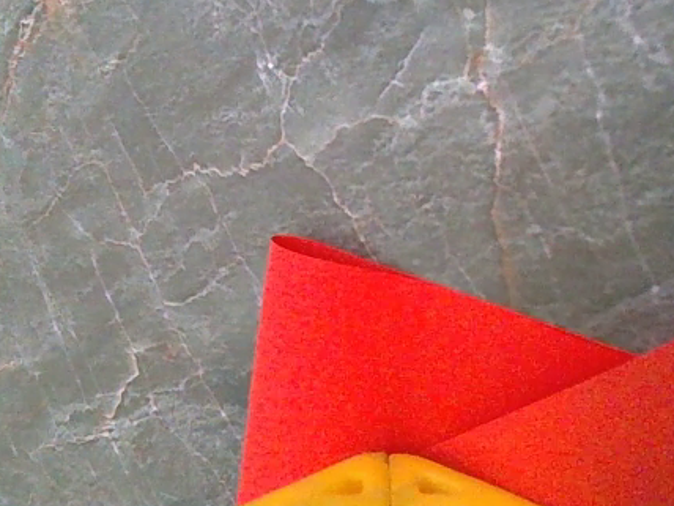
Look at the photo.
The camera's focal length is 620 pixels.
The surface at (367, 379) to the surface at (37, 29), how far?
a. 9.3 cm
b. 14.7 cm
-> a. 9.3 cm
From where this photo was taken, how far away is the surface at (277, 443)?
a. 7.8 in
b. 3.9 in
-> b. 3.9 in
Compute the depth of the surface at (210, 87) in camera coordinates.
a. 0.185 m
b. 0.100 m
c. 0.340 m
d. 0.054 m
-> b. 0.100 m
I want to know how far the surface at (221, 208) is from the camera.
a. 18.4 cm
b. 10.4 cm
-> b. 10.4 cm
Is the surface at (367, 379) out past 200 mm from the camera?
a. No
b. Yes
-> a. No
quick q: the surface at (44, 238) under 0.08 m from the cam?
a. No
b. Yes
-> a. No
